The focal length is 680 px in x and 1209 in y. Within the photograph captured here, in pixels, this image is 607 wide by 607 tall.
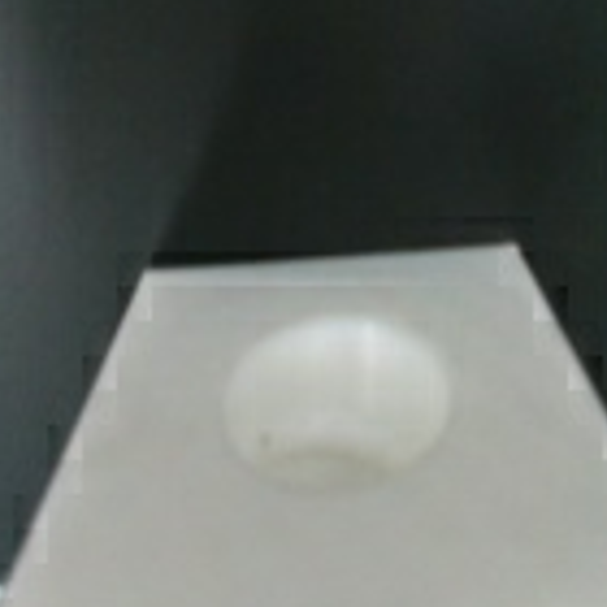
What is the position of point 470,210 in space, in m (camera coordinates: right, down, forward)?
(0.025, -0.008, 0.103)

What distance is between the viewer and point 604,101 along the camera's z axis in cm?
9.7

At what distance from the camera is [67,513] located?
0.237ft

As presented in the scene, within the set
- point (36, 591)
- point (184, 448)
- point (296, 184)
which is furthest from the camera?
point (296, 184)

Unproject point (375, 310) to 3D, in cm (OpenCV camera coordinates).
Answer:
(1.1, 0.1, 10.3)

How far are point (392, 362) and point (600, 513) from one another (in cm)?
3.9

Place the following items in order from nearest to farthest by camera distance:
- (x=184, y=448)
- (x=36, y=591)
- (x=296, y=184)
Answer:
(x=36, y=591), (x=184, y=448), (x=296, y=184)

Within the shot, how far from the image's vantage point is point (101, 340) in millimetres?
110

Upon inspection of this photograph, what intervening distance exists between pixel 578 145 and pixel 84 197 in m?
0.073

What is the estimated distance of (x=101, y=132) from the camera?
0.323 ft

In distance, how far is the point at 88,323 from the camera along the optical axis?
0.358 feet

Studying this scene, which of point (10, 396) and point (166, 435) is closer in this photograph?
point (166, 435)

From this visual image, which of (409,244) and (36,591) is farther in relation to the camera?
(409,244)

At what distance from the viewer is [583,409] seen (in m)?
0.081

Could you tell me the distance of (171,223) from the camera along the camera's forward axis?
0.103m

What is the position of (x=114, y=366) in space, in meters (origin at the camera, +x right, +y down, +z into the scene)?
(-0.026, 0.005, 0.095)

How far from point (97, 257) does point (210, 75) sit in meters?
0.025

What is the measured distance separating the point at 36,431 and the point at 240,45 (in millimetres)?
52

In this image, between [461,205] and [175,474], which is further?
[461,205]

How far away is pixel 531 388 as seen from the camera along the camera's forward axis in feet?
0.282

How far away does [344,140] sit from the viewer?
9.9cm

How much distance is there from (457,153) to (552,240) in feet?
0.059
